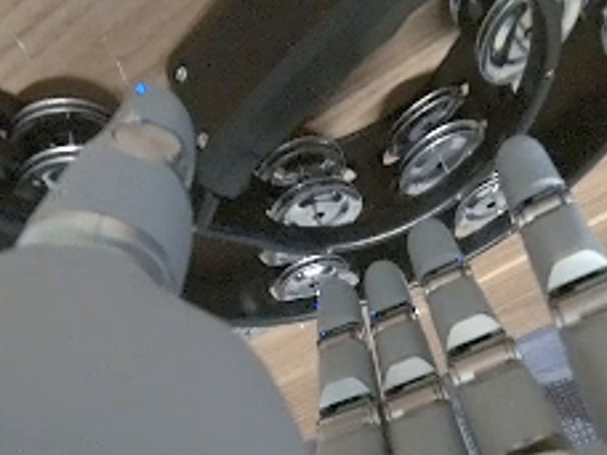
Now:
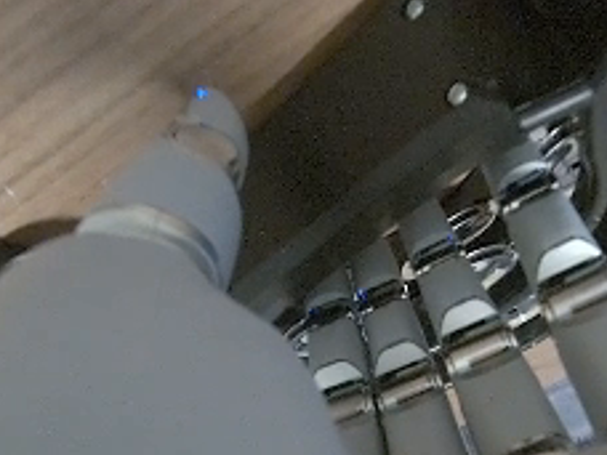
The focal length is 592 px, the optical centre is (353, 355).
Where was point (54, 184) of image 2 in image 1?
[60, 40]
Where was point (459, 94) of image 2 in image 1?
out of view
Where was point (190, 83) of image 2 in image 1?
out of view
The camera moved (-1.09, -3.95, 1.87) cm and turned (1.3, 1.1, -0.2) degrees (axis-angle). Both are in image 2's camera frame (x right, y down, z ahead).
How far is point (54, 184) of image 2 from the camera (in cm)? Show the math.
Match in image 1: (60, 40)
Lens distortion: small, but non-square pixels can throw off triangulation
Depth ≈ 15.0 cm
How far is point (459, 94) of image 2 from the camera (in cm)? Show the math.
Match in image 1: out of view, so can't triangulate
Depth ≈ 11.7 cm
